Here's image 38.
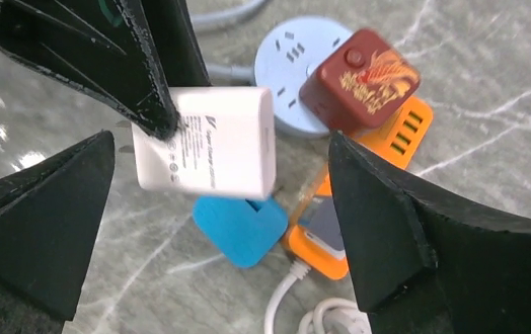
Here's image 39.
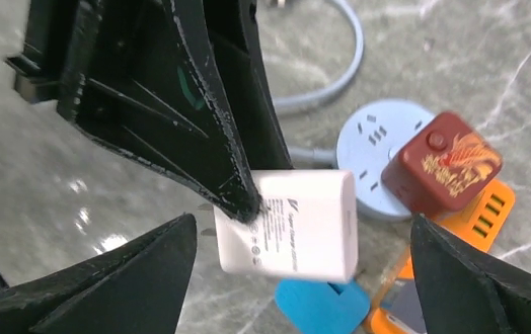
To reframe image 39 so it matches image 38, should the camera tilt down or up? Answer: Down.
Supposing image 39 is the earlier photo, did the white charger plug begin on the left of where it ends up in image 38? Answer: No.
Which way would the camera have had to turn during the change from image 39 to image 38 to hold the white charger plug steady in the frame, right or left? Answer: Left.
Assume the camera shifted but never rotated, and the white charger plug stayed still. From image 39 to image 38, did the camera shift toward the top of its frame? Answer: No.
